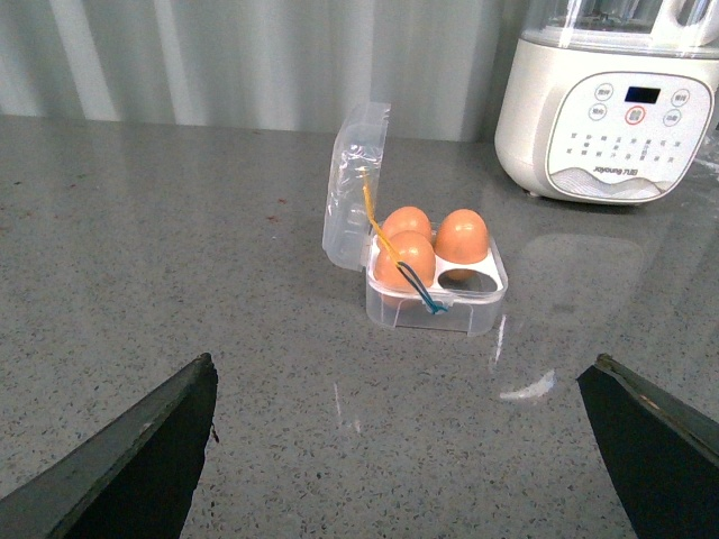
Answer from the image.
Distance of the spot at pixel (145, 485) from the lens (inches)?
Depth: 3 inches.

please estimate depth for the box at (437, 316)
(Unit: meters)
I'd estimate 0.31 meters.

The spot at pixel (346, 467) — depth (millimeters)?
It's roughly 228 millimeters from the lens.

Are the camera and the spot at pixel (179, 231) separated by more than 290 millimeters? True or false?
true

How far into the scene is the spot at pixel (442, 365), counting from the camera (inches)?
12 inches from the camera.

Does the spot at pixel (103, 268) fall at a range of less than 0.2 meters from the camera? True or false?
false

